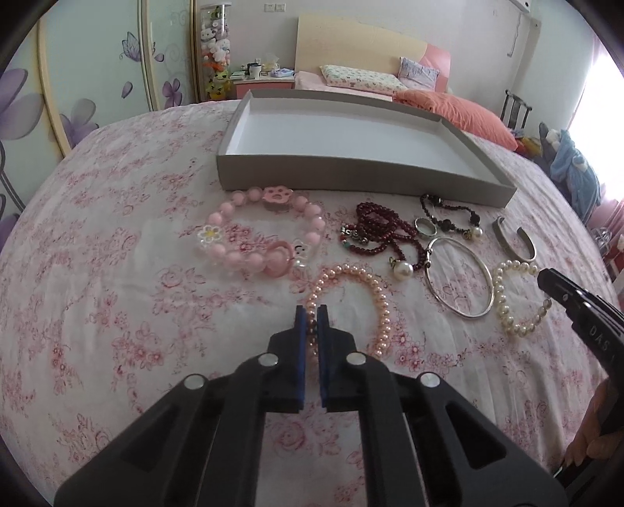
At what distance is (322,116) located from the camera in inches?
11.79

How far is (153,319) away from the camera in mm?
117

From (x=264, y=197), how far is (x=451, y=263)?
15.4 cm

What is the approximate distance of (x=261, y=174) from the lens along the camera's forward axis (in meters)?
0.18

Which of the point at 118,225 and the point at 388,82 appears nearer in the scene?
the point at 118,225

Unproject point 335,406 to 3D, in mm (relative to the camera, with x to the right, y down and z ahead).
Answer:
(7, 46, 62)

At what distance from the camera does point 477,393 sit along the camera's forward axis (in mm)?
105

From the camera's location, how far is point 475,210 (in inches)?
8.41

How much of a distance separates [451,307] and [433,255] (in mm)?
45

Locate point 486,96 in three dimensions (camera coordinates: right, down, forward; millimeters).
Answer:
(2050, -1842, 1748)

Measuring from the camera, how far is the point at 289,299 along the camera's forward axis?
136 mm

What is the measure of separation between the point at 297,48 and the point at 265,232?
2100 millimetres

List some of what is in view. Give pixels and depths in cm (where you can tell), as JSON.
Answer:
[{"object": "bed", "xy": [117, 273], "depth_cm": 13.0}, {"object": "pink pearl bracelet", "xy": [374, 308]}, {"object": "grey tray", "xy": [351, 176], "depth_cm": 18.5}]

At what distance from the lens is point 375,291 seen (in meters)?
0.14

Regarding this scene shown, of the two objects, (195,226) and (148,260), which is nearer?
(148,260)

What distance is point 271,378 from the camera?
0.07 metres

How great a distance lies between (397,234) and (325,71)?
189.1 centimetres

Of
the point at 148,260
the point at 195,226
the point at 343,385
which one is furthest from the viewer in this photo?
the point at 195,226
